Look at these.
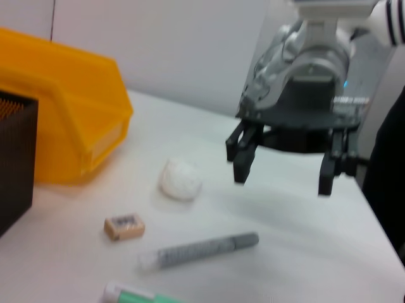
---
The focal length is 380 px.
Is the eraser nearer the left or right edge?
left

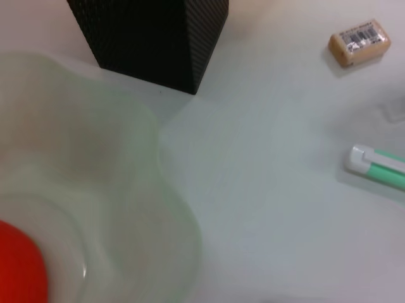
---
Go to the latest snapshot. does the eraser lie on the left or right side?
right

